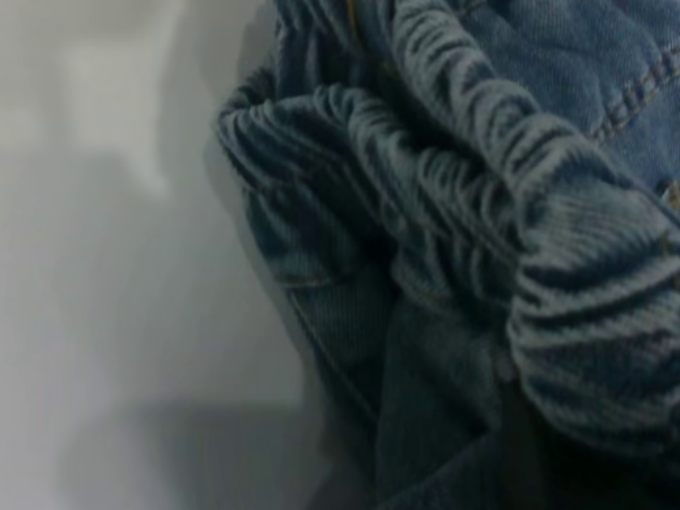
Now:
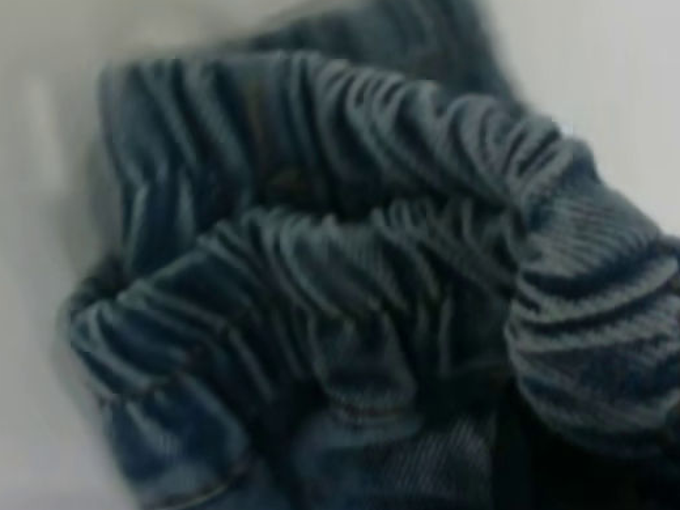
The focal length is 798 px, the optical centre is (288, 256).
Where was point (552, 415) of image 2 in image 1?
on the gripper
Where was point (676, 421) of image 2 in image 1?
on the gripper
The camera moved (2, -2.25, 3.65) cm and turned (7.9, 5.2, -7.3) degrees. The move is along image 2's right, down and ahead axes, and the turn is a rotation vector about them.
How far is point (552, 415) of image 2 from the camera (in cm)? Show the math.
Match in image 1: it moves with the camera, so can't triangulate
Depth by eye ≈ 11.3 cm
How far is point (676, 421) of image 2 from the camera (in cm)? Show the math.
Match in image 1: it moves with the camera, so can't triangulate
Depth by eye ≈ 10.3 cm
